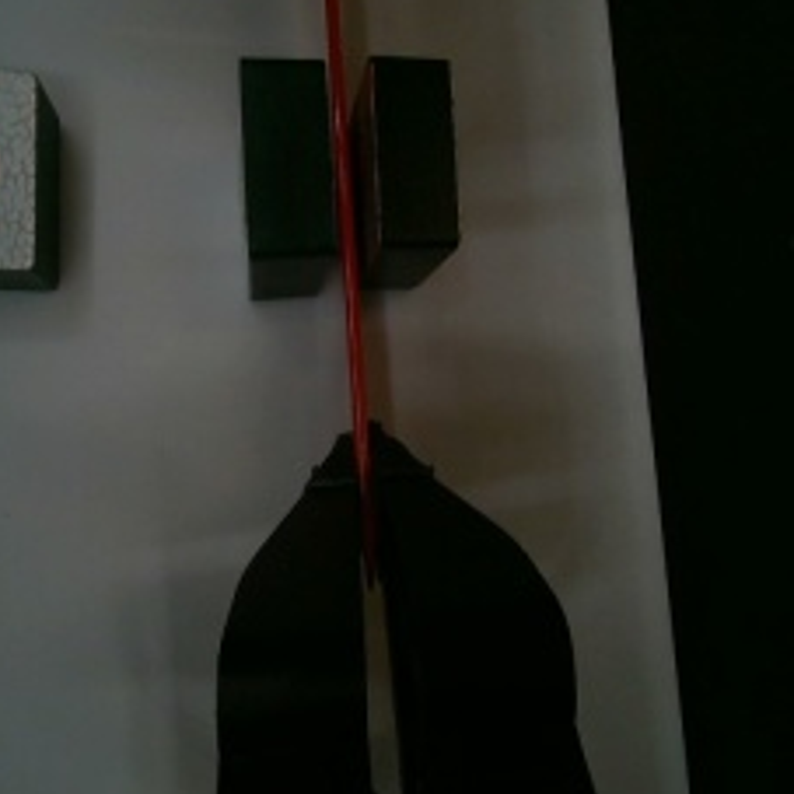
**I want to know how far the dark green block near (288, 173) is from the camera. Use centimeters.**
11.2cm.

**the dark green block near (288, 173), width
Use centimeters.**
1.7cm.

